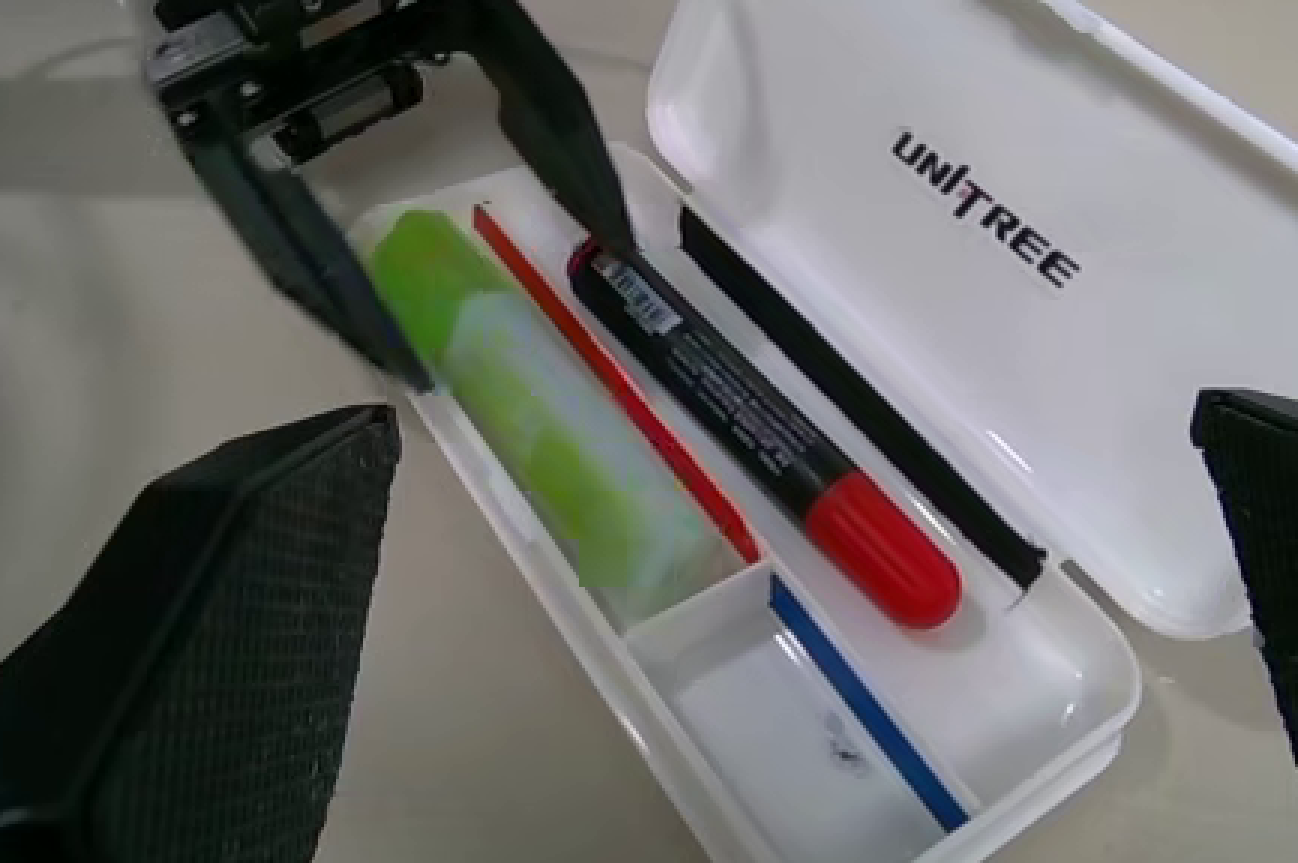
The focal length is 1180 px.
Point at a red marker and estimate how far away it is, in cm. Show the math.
Location: (864, 534)
Edge pixels: (737, 459), (790, 406)
Apparent size = √((790 - 737)² + (459 - 406)²) = 75 px
Physical size ≈ 1.6 cm
Depth = focal length × physical size / apparent size = 1180 × 1.6 / 75 = 25.2 cm
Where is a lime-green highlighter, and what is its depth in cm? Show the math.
Location: (613, 504)
Edge pixels: (493, 452), (589, 375)
Apparent size = √((589 - 493)² + (452 - 375)²) = 123 px
Physical size ≈ 2.6 cm
Depth = focal length × physical size / apparent size = 1180 × 2.6 / 123 = 24.9 cm
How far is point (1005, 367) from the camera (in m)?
0.244
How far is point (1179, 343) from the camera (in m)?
0.215
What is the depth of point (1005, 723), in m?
0.218
